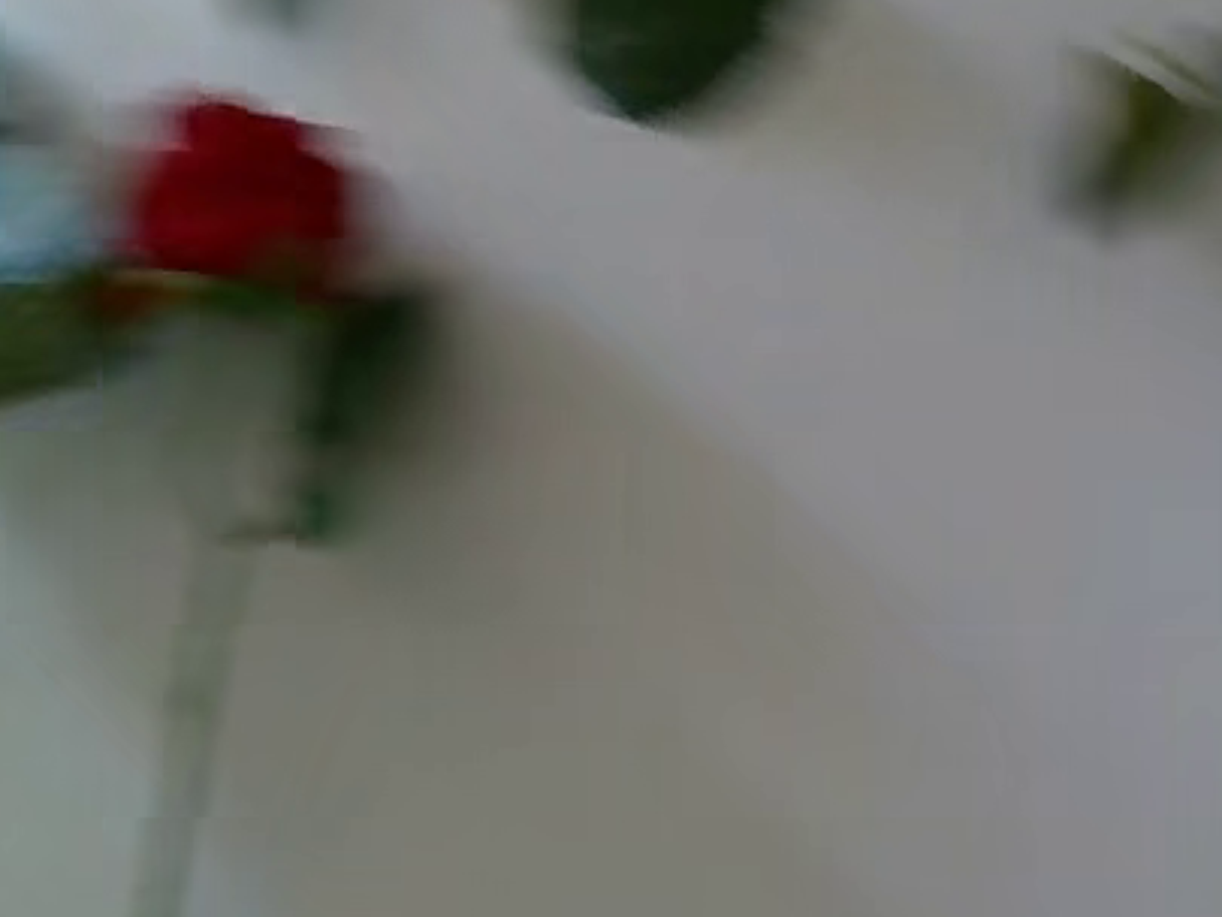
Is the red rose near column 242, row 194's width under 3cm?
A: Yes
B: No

B

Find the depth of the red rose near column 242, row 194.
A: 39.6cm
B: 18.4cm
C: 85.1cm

A

